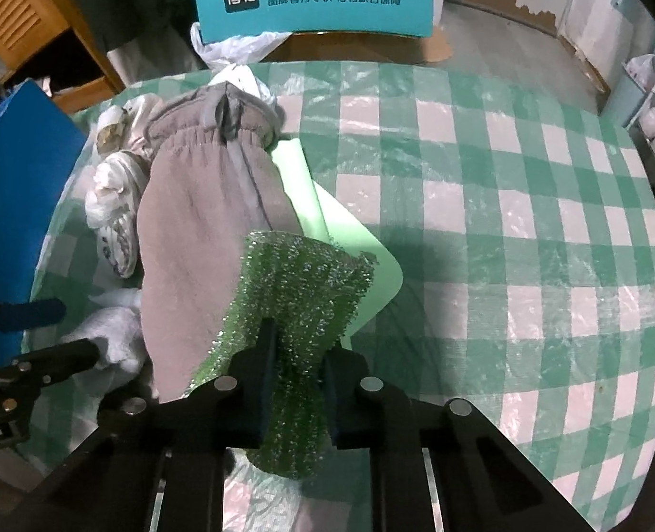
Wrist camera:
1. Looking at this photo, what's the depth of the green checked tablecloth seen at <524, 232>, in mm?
175 millimetres
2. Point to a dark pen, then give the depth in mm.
There isn't a dark pen in this view.
